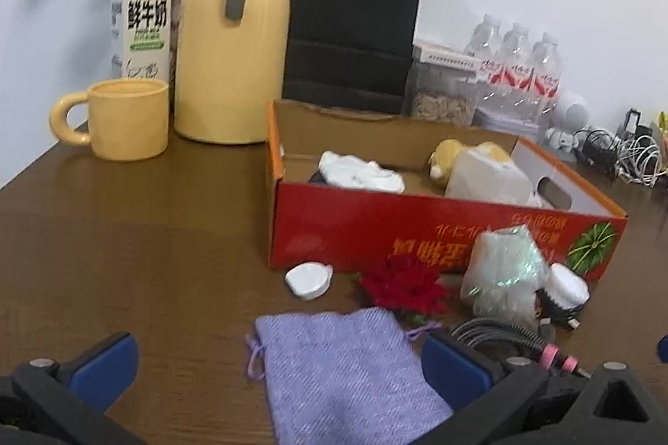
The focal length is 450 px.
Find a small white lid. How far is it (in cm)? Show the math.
Pixel: (307, 280)
Edge pixels: (285, 275), (329, 285)
Size in the image = √((329 - 285)² + (285 - 275)²) = 45 px
True size ≈ 3.1 cm
Distance = focal length × true size / size in the image = 450 × 3.1 / 45 = 31.0 cm
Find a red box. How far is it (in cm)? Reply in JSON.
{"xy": [344, 229], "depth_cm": 30.5}
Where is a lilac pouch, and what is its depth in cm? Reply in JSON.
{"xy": [347, 391], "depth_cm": 22.4}
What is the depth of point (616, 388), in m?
0.074
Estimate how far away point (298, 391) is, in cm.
22.2
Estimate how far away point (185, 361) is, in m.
0.238
